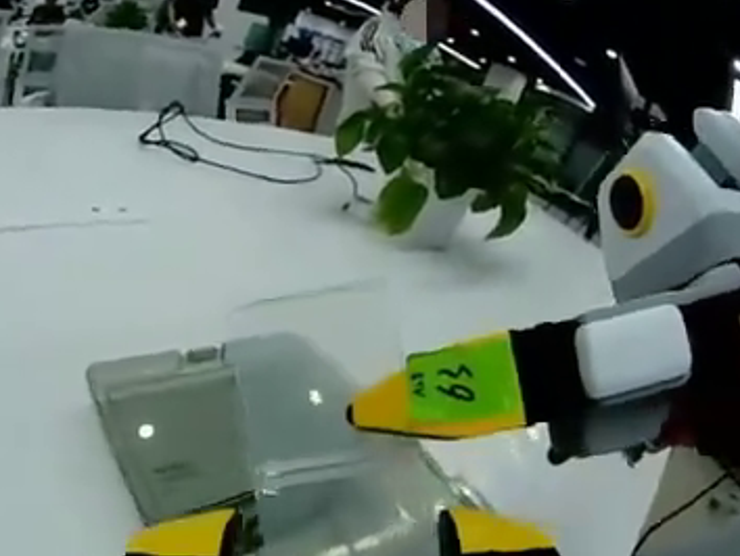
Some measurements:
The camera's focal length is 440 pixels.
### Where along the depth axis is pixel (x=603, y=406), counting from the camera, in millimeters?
Close to 105 millimeters.

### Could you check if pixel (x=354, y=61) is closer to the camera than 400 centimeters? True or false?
true

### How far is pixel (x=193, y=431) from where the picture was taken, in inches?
8.7 inches or so.

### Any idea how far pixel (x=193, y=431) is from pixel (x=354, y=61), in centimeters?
150.9 centimeters

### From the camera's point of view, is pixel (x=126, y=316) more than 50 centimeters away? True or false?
false

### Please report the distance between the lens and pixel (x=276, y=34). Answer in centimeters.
Approximately 343.4 centimeters.

